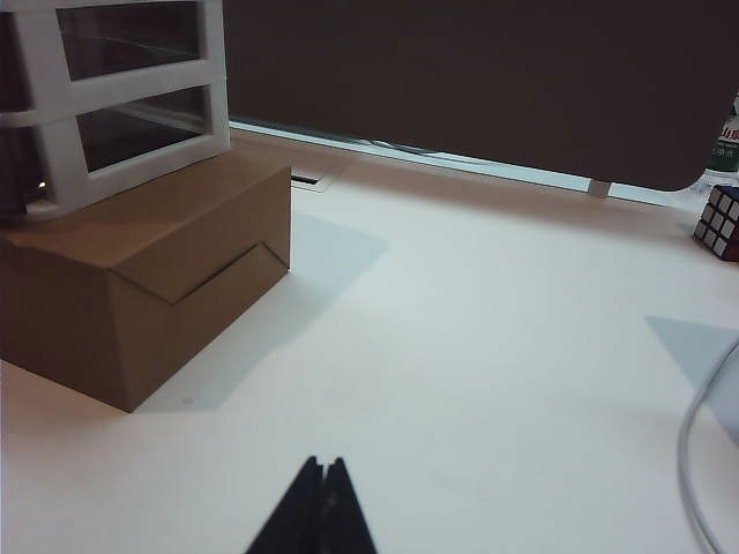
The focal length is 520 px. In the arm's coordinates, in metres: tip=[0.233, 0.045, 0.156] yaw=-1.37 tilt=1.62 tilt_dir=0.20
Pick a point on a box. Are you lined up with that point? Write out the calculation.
Box: at (140, 278)
Where the gripper would land if it went straight down: below the image
Error right in the image ≈ -0.104 m
Error up in the image ≈ 0.159 m
Image right, in the arm's axes = (cos(yaw), sin(yaw)) = (cos(-1.37), sin(-1.37)) = (0.199, -0.980)
Image up, in the arm's axes = (-sin(yaw), cos(yaw)) = (0.980, 0.199)
Move = error right × image right + error up × image up = -0.104 × (0.199, -0.980) + 0.159 × (0.980, 0.199) = (0.135, 0.134) m
Goal = tip + move = (0.233, 0.045) + (0.135, 0.134) = (0.368, 0.179) m
Distance to move = √(0.135² + 0.134²) = 0.190 m
Lined up (within 0.02 m)? 0.190 ≥ 0.02, so no
